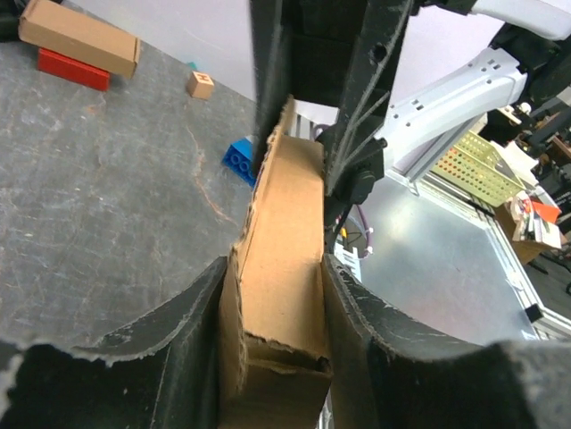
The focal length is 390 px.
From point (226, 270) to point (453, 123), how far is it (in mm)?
437

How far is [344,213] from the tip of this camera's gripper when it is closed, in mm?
389

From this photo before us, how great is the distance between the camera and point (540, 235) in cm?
266.9

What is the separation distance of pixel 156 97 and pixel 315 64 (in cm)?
39.1

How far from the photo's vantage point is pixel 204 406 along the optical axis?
0.089 m

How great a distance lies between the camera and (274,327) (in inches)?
4.40

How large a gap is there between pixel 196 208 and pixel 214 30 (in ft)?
1.294

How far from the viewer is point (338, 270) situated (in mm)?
123

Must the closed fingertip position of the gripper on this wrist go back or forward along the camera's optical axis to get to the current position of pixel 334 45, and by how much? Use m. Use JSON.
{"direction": "forward", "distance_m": 0.088}

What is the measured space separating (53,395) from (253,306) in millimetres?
83

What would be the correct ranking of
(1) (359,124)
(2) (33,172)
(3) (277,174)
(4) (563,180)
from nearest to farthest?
(3) (277,174), (1) (359,124), (2) (33,172), (4) (563,180)

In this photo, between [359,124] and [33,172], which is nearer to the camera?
[359,124]

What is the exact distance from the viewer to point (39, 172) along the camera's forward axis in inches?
14.75

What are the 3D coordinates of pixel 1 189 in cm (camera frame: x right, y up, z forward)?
(-25.6, 2.2, 34.1)

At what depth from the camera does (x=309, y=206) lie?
17.6 cm

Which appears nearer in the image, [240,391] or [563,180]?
[240,391]

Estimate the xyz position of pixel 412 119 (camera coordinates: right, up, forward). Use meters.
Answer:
(0.149, 0.111, 0.453)

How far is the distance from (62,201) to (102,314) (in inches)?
4.93

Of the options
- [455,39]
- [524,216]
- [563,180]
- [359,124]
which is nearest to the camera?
[359,124]

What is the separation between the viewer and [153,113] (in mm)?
538

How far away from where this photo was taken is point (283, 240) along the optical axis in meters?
0.147

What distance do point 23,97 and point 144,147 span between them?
14.0 centimetres

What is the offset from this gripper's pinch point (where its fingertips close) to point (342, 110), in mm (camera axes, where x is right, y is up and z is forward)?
(36, 77, 68)

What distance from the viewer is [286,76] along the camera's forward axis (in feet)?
0.793

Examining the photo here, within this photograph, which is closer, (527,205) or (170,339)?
(170,339)

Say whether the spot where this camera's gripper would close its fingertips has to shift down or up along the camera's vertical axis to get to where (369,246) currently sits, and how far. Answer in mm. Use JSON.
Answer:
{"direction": "down", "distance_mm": 28}

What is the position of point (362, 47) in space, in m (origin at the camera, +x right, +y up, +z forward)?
(0.041, 0.089, 0.207)
